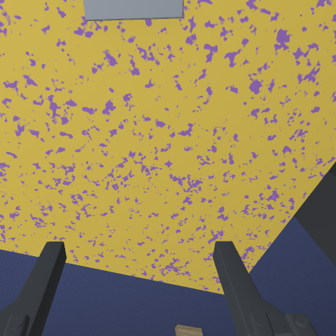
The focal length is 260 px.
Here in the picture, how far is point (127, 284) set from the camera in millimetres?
1675

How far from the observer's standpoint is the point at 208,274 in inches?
12.84

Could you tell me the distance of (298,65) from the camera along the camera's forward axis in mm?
214

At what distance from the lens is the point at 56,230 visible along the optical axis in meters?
0.269

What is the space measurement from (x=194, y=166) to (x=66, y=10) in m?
0.162

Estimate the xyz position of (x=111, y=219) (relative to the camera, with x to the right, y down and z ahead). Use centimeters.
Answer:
(-5.9, 5.4, 26.9)

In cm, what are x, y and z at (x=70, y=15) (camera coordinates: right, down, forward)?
(-6.9, -10.7, 17.8)

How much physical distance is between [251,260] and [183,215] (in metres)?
0.113

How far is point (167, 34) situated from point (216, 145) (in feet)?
0.334

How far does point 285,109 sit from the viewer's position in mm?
230

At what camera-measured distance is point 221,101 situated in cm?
22.1

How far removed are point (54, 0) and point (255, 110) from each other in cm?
17.5

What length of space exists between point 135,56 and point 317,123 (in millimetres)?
168

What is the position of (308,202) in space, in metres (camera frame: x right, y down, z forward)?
(0.332, 0.083, 0.648)

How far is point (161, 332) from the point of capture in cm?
197.9

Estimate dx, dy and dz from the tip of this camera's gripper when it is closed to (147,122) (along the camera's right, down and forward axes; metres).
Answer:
(-0.003, -0.082, 0.088)

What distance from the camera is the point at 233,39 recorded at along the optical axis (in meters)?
0.199

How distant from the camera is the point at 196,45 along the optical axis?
0.647 ft

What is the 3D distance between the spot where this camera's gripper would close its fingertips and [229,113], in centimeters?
14.5

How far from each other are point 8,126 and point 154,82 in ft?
0.422
